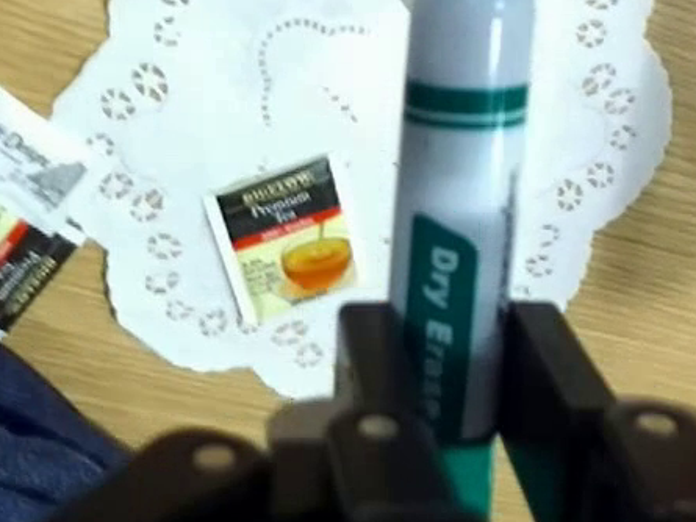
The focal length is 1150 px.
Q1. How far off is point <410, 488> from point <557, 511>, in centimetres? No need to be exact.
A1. Just about 3 centimetres.

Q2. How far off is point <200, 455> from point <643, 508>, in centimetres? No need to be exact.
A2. Just about 4 centimetres.

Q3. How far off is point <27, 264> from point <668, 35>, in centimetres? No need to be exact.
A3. Just about 26 centimetres.

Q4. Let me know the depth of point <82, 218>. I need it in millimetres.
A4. Estimated at 426 millimetres.

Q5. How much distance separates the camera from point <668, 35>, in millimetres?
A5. The camera is 461 millimetres from point <668, 35>.

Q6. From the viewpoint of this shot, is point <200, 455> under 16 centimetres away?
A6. Yes

